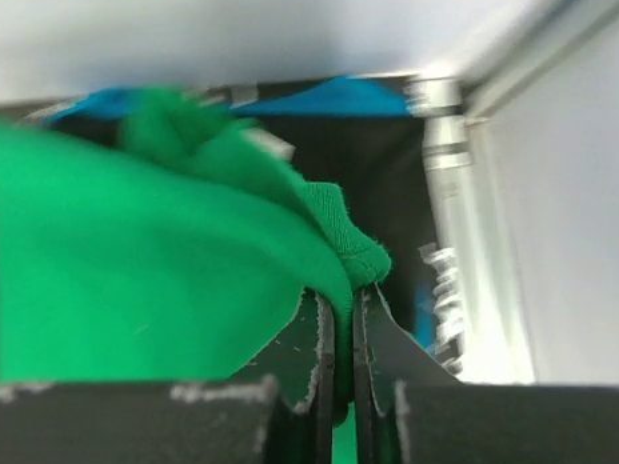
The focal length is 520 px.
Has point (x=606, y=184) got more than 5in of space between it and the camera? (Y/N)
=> Y.
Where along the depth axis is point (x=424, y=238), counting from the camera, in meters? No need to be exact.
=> 0.28m.
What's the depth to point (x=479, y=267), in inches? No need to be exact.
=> 15in.
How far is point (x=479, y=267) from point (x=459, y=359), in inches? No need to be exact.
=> 3in.
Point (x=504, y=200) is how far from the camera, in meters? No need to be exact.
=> 0.39m.
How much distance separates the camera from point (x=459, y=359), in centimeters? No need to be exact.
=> 36cm.
